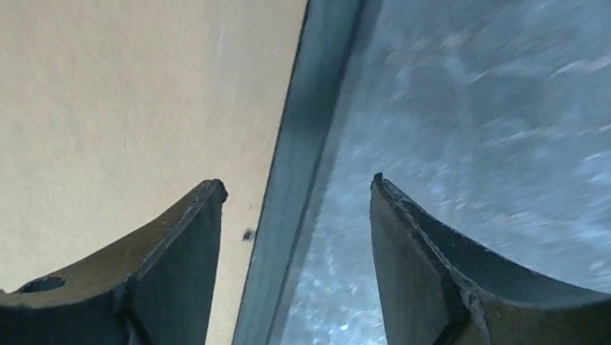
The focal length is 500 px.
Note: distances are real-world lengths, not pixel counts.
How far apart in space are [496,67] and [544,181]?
0.04 m

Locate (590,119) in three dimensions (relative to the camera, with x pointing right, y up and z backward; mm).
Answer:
(91, 17, -160)

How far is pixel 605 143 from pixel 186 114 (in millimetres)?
146

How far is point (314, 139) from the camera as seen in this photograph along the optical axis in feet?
0.61

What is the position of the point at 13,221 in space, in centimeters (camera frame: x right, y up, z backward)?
(-14.4, -2.4, -24.7)

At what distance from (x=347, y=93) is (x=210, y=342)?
0.514ft

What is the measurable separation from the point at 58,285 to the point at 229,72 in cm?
11.7

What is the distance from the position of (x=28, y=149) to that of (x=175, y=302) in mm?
168

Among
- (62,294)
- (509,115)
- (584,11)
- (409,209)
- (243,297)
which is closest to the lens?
(62,294)

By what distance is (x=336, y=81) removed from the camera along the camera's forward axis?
0.569ft

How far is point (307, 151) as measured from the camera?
189mm

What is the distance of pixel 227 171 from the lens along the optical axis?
199 mm

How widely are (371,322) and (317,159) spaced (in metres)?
0.08

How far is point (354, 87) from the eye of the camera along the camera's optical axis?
174 mm

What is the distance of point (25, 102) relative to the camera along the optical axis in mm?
206

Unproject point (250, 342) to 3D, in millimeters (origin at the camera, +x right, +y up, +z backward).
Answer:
(-27, -83, -253)

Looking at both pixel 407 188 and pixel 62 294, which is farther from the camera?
pixel 407 188

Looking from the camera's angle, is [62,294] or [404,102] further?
[404,102]

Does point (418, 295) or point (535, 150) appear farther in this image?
point (535, 150)

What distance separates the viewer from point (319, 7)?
0.512 feet

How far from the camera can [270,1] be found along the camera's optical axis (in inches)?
6.32

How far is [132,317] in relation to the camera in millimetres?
66

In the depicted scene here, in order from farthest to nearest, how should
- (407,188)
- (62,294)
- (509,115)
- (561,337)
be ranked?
(407,188)
(509,115)
(62,294)
(561,337)
